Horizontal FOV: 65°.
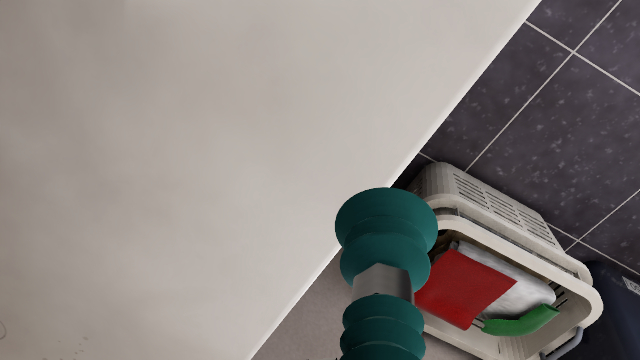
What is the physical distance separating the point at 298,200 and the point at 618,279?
4.923 feet

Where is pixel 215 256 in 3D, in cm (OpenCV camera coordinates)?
(-11.8, 8.7, 57.2)

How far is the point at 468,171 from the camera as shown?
1.521m

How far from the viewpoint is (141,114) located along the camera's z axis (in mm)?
476

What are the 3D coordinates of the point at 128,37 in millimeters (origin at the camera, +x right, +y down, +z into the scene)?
(-164, -122, 433)

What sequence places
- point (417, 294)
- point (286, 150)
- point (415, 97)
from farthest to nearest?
point (417, 294), point (286, 150), point (415, 97)

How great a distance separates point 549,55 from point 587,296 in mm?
617

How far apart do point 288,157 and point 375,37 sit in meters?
0.142

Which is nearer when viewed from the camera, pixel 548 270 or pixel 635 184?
pixel 548 270

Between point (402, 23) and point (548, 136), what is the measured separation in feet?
3.864

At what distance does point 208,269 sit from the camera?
0.586 metres

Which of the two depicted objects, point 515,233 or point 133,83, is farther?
point 515,233

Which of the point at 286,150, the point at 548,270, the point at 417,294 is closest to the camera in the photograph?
the point at 286,150

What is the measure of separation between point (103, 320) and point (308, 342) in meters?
0.635

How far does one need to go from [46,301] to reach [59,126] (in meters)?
0.285

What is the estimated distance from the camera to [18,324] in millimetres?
697

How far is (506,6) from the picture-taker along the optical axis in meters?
0.381

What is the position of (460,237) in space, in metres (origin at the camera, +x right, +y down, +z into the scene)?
(0.363, 0.149, 1.308)

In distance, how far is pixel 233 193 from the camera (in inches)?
20.35

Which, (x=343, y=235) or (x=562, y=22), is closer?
(x=343, y=235)

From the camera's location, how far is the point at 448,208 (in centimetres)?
128.2

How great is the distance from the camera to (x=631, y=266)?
5.414 ft

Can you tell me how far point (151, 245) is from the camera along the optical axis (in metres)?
0.575
